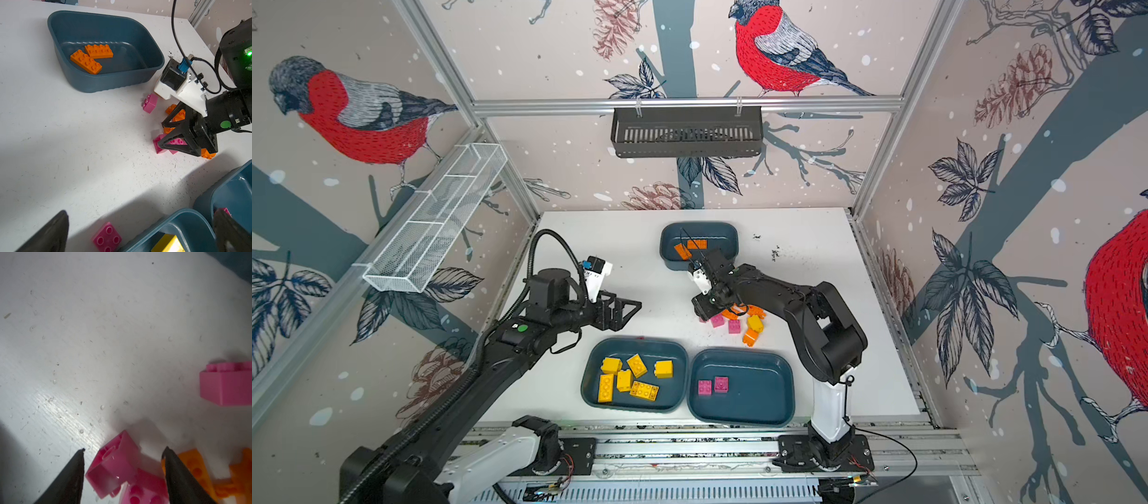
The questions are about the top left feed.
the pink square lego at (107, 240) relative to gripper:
Left: 0.046 m, down: 0.141 m and forward: 0.067 m.
